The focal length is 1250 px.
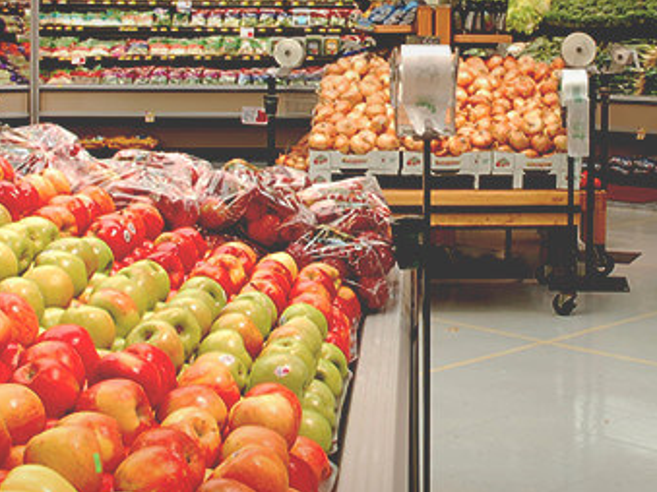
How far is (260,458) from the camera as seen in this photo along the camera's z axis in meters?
1.84

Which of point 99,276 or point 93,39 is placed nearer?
point 99,276

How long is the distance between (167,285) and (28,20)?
10.6 metres

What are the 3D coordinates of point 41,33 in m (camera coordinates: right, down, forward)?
(-2.84, -2.12, 12.97)

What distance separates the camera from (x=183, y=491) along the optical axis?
70.6 inches

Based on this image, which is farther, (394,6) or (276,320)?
(394,6)

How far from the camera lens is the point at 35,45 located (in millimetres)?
11685

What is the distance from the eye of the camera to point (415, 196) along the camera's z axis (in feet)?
20.8

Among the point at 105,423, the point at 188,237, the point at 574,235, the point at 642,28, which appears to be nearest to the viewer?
the point at 105,423

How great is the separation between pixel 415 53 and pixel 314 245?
3.91ft

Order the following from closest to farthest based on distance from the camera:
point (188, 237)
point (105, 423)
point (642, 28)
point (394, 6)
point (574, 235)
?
point (105, 423)
point (188, 237)
point (574, 235)
point (394, 6)
point (642, 28)

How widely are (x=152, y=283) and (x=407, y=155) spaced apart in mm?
3607

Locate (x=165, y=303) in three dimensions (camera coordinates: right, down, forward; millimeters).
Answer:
(-369, 131, 2934)

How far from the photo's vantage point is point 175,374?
2.45 metres

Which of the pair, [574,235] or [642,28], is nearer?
[574,235]

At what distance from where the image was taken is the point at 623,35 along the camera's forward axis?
1140 centimetres

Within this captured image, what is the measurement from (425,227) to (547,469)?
178 centimetres

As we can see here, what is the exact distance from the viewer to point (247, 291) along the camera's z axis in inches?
119

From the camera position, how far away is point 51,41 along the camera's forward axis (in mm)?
12687

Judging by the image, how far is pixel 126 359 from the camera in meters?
2.23

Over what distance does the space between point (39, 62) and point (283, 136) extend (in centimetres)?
237

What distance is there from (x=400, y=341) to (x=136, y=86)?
30.0ft

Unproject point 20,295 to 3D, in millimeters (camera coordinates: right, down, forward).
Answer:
(-593, 96, 2519)
